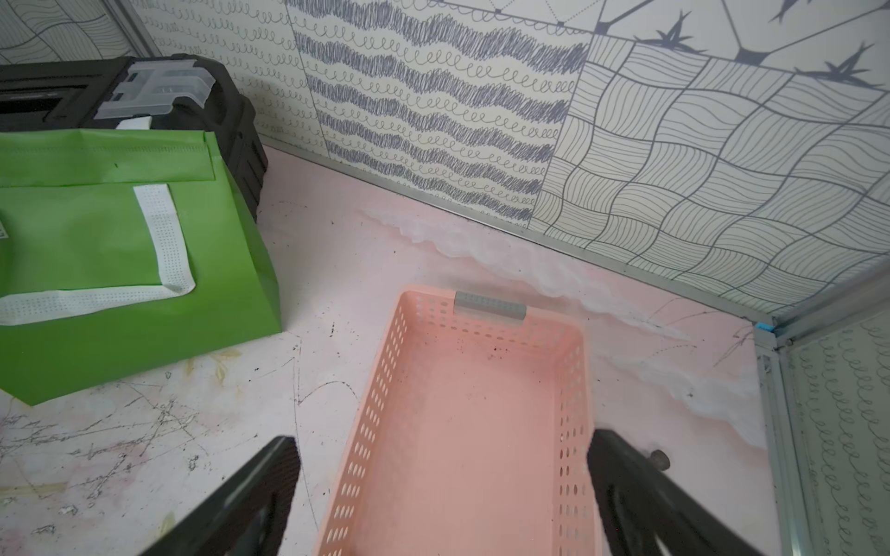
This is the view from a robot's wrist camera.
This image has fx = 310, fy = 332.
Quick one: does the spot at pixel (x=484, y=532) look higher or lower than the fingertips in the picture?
Lower

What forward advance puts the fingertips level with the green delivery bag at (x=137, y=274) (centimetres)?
Approx. 18.8 cm

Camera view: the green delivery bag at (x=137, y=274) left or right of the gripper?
Left

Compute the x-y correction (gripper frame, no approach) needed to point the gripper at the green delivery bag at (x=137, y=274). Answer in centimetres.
28.0 cm to the left, 4.2 cm down

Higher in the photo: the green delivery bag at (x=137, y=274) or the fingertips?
The green delivery bag at (x=137, y=274)

